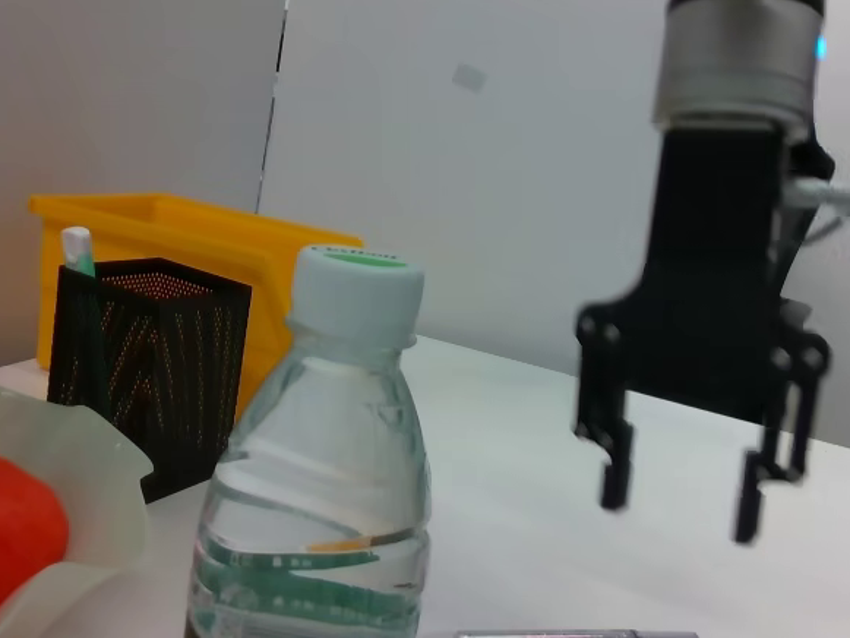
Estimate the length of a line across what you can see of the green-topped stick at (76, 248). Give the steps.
Real size ≈ 2.4 cm
Opposite edges: (75, 226), (79, 272)
Size in the image = √((79 - 75)² + (272 - 226)²) = 46 px
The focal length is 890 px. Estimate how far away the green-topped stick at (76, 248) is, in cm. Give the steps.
Depth = focal length × real size / size in the image = 890 × 2.4 / 46 = 46.4 cm
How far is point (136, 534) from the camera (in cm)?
31.7
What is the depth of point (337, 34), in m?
0.90
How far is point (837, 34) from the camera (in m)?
2.17
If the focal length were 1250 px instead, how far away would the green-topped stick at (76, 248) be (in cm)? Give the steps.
Depth = focal length × real size / size in the image = 1250 × 2.4 / 46 = 65.2 cm
